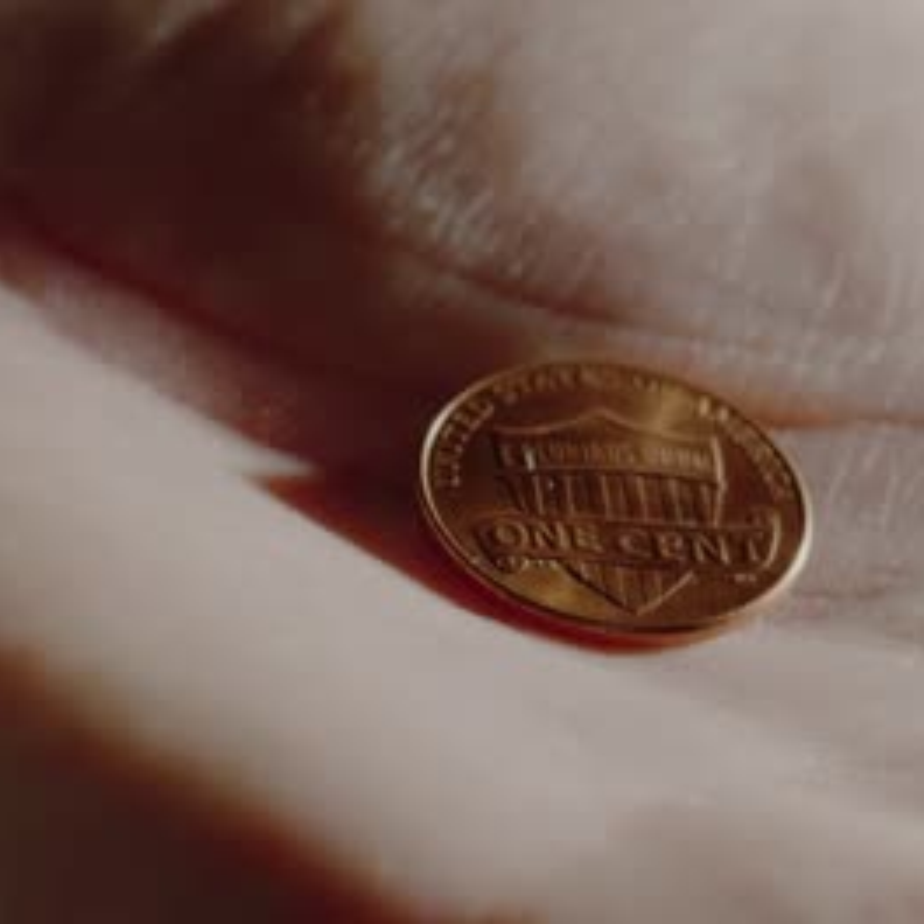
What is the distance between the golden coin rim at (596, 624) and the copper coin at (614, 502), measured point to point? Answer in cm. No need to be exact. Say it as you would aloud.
one centimetre
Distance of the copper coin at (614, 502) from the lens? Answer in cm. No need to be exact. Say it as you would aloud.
sixteen centimetres
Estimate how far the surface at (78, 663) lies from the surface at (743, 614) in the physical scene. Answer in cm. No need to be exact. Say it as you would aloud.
four centimetres
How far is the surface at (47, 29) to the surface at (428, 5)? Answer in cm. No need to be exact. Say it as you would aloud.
two centimetres
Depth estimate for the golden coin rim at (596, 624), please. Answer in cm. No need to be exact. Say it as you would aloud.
fifteen centimetres
